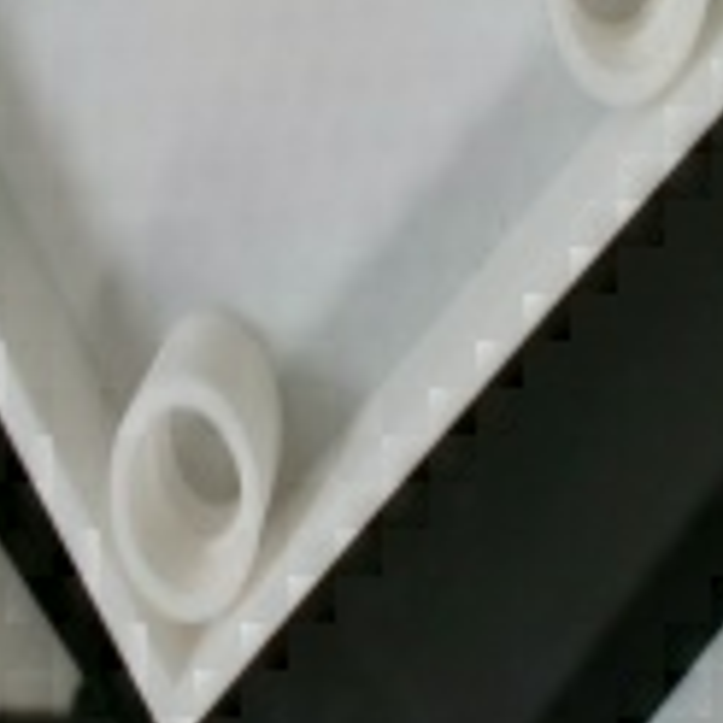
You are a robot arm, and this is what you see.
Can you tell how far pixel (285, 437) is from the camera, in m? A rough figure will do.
0.23 metres
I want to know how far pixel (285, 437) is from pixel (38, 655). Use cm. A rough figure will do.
7 centimetres
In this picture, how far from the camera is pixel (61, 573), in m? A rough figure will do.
0.25 metres
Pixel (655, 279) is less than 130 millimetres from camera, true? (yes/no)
No
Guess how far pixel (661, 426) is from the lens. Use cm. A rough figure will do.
22 centimetres
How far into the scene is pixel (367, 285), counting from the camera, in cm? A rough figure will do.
22 centimetres
